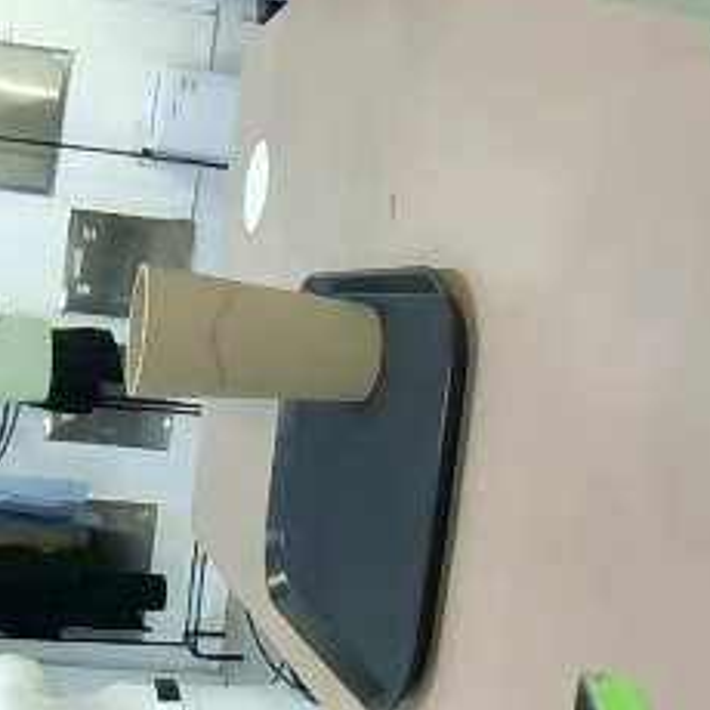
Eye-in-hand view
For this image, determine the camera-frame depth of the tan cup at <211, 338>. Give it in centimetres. That's 68.9cm.
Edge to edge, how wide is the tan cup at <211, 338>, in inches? Maybe 2.8in.
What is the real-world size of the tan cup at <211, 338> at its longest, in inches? close to 6.3in
